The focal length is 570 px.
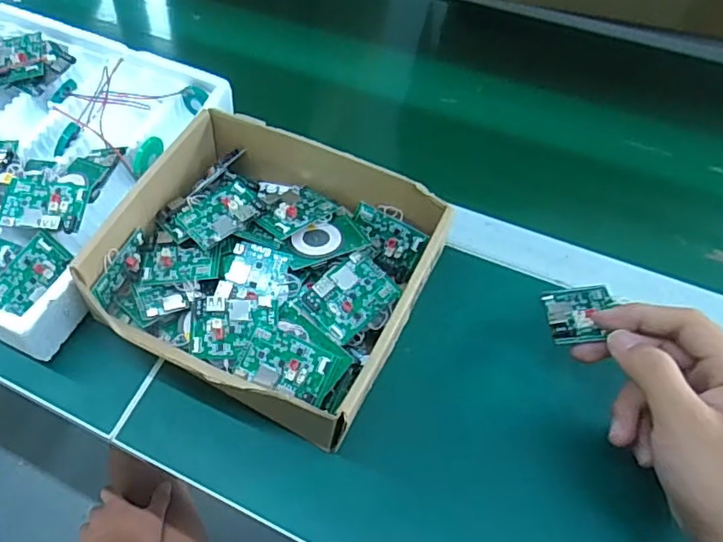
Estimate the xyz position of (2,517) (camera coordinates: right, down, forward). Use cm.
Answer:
(-64.1, 44.4, 93.5)

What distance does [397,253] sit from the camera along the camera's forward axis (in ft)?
1.457

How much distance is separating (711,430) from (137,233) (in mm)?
365

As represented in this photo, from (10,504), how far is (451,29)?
106.0 centimetres

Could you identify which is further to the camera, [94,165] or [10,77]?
[10,77]

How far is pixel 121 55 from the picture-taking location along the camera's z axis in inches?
19.08

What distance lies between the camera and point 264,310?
1.256 ft

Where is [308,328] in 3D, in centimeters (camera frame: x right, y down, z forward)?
(-3.6, 3.8, 37.9)

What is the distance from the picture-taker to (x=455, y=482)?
38.0cm

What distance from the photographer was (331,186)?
453 millimetres

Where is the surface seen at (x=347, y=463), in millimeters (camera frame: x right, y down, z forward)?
(-10, 124, 373)

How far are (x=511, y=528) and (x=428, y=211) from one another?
0.210m

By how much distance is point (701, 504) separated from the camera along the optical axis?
326 millimetres

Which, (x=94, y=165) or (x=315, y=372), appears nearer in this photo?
(x=315, y=372)

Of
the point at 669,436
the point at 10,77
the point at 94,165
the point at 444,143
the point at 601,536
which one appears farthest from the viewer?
the point at 444,143

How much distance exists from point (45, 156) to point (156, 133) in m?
0.098

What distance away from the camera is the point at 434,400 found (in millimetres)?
406

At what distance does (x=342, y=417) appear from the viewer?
32.1 centimetres

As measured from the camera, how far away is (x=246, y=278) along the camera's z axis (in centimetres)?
40.1

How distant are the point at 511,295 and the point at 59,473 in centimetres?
89.6

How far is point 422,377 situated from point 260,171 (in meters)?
0.209

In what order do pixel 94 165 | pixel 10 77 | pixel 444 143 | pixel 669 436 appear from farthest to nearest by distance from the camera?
pixel 444 143
pixel 10 77
pixel 94 165
pixel 669 436

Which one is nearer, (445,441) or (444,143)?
(445,441)
